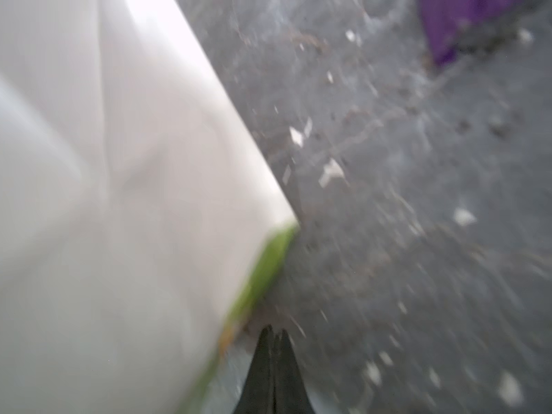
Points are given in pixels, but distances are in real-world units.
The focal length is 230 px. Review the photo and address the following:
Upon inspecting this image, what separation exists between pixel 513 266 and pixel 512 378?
2.9 centimetres

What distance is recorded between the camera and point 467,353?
0.069 metres

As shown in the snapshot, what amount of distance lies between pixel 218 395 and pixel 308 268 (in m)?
0.094

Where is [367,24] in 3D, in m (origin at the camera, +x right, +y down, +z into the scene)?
(0.036, -0.067, 0.090)

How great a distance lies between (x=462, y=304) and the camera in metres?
0.070

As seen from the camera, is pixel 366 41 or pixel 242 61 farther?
pixel 242 61

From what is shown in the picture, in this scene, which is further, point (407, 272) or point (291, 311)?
point (291, 311)

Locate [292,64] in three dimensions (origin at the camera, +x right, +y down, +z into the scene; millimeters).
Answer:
(8, -64, 111)

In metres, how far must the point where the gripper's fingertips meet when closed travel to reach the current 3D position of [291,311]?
0.016

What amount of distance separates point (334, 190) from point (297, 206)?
1.9cm

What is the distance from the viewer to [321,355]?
0.097m

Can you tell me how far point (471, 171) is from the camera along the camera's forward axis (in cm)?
7.0

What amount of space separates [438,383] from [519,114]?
7.8 cm

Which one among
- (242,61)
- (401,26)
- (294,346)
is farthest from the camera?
(242,61)

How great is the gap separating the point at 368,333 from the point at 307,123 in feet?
0.276

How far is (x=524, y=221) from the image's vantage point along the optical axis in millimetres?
64

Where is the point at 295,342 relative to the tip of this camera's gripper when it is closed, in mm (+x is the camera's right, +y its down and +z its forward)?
(10, 6, 10)

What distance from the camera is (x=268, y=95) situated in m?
0.119

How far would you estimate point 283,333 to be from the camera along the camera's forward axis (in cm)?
8.7

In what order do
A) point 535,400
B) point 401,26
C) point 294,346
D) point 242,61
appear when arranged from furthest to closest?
point 242,61, point 294,346, point 401,26, point 535,400

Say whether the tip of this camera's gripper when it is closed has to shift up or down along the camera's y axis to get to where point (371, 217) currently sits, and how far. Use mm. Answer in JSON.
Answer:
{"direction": "up", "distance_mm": 47}

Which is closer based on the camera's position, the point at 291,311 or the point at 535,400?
the point at 535,400

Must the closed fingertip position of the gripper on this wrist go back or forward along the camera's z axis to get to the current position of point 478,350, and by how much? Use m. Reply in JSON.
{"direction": "back", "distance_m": 0.026}

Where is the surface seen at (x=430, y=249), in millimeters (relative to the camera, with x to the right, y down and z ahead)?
(50, 13, 76)

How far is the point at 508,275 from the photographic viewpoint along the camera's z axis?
6.5cm

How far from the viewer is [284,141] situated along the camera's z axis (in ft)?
0.368

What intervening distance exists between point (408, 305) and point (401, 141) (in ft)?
0.174
